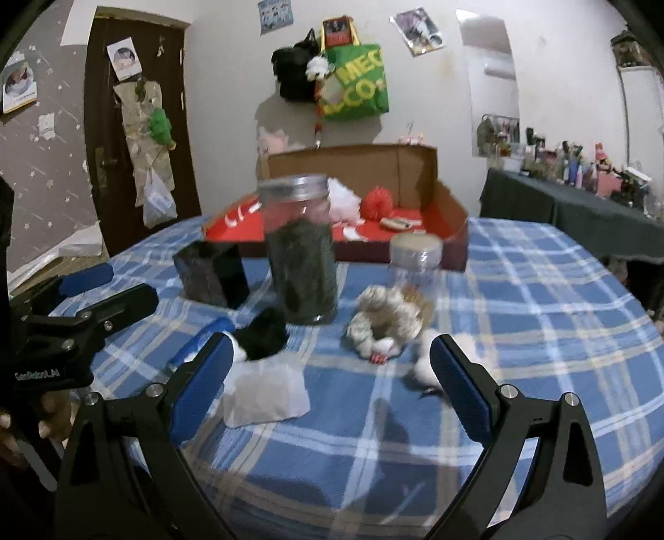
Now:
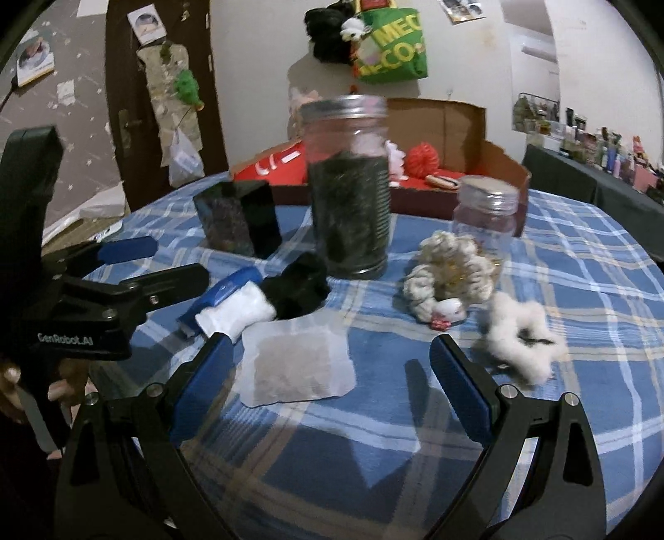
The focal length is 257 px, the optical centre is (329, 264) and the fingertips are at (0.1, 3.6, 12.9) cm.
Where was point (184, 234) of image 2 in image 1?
[164, 284]
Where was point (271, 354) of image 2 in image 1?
[245, 388]
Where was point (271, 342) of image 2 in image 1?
[244, 379]
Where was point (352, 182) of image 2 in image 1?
[302, 248]
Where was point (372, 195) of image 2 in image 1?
[318, 258]
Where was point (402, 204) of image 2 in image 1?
[353, 255]
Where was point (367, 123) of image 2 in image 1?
[312, 201]
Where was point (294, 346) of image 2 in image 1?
[262, 381]
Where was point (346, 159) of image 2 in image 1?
[296, 230]
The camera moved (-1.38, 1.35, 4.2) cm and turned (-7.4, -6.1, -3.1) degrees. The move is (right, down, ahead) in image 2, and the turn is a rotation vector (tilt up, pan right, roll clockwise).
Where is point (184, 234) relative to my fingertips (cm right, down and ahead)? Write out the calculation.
Match in image 1: (164, 284)
Lens distortion: too large to triangulate
Estimated depth ≈ 29.3 cm
Right of the camera ≈ -18.9 cm
Down from the camera ≈ -3.9 cm
Offset = (right, down, depth) - fingertips = (-18.9, -3.9, 29.3) - (0.1, 3.6, 12.9) = (-19.0, -7.5, 16.4) cm
Between the fingers? no
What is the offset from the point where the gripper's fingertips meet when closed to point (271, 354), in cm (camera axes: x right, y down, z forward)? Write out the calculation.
Match in image 1: (245, 388)
Lens distortion: too large to triangulate
Estimated depth ≈ 13.1 cm
Right of the camera ≈ -3.2 cm
Down from the camera ≈ 4.9 cm
Offset = (right, down, depth) - fingertips = (-3.2, 4.9, 13.1) - (0.1, 3.6, 12.9) = (-3.3, 1.3, 0.2) cm
Between the fingers? maybe
